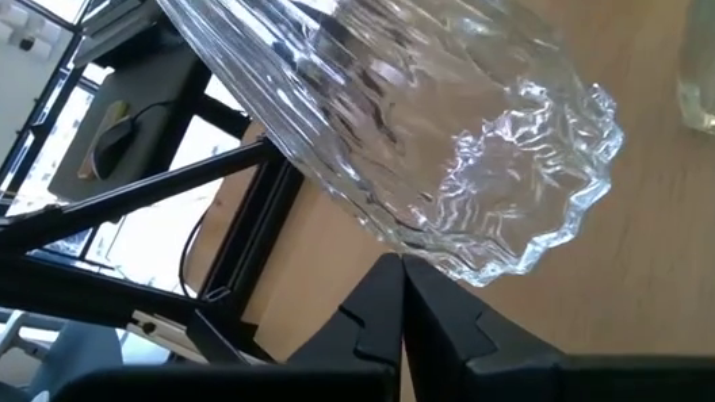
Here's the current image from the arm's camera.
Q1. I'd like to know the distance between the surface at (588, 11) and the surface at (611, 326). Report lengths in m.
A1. about 0.112 m

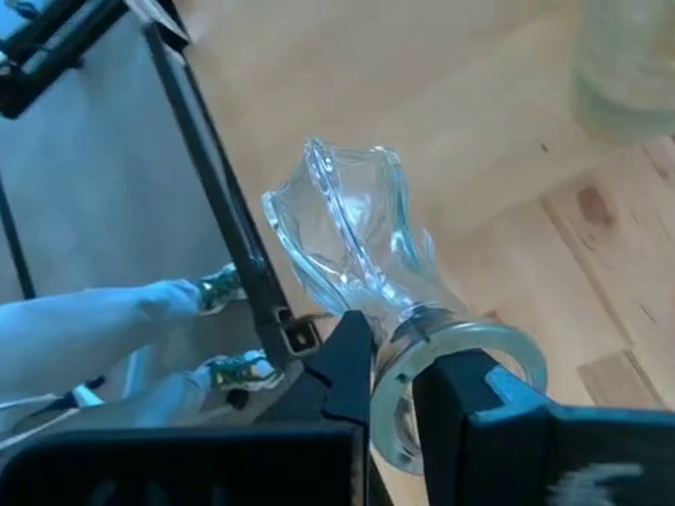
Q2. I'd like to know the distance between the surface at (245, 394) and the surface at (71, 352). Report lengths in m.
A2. about 0.642 m

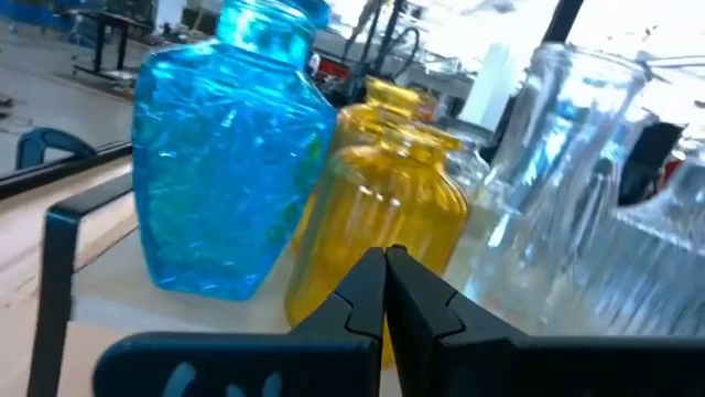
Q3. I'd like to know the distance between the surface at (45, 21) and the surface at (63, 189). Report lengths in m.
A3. about 6.019 m

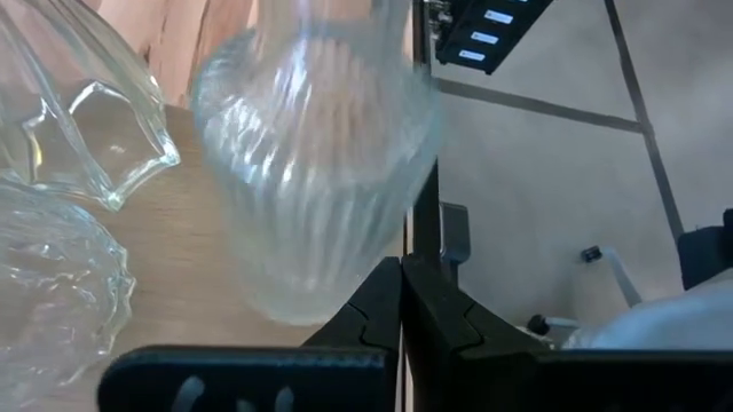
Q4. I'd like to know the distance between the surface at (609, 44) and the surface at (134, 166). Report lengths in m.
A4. about 2.546 m

